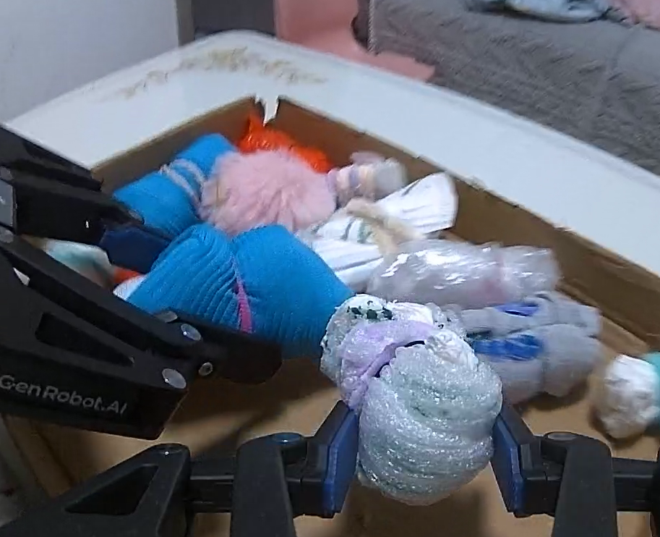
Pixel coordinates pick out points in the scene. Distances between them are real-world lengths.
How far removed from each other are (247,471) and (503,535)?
0.124 meters

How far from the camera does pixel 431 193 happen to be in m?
0.256

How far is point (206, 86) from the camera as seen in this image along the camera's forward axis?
47.8 centimetres

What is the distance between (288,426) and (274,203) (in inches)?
4.00

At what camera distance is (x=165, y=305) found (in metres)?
0.171

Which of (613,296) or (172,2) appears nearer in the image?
(613,296)

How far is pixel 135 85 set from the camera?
1.636 ft

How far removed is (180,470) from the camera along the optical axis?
0.086 meters

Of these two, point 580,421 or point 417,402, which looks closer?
point 417,402

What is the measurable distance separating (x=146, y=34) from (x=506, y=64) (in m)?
0.994

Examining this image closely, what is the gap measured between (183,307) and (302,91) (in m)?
0.333

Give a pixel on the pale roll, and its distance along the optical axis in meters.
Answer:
[418, 412], 0.120 meters

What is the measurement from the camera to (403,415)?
0.396ft

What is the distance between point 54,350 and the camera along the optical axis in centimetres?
10.3

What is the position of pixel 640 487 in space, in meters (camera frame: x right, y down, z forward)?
(0.055, 0.040, 0.079)

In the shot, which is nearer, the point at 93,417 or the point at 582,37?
the point at 93,417

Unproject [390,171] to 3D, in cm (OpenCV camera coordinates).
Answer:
(3.1, -5.1, 27.7)

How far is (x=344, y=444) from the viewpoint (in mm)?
113
